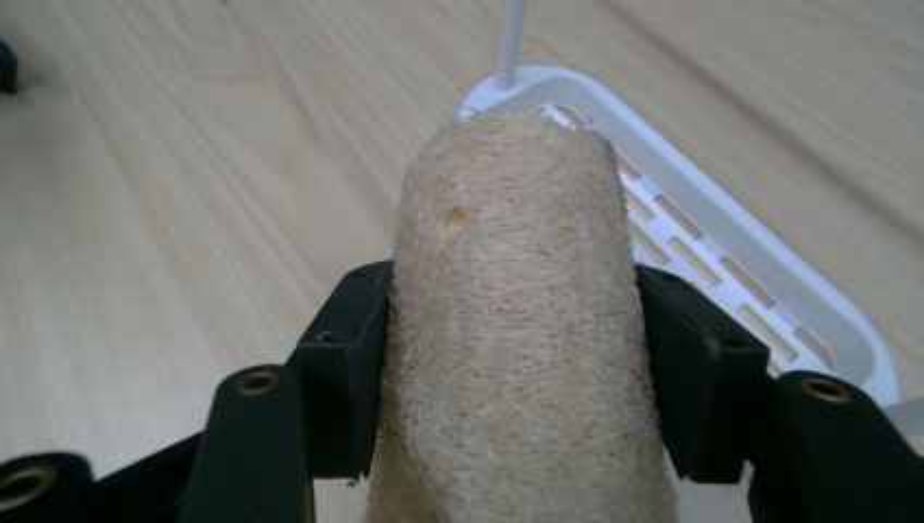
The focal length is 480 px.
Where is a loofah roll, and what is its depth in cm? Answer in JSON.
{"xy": [521, 439], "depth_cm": 5.5}
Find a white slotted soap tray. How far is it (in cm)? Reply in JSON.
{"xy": [700, 238], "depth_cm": 17.0}
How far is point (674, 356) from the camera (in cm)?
7.1
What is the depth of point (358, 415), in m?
0.067
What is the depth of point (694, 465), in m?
0.067
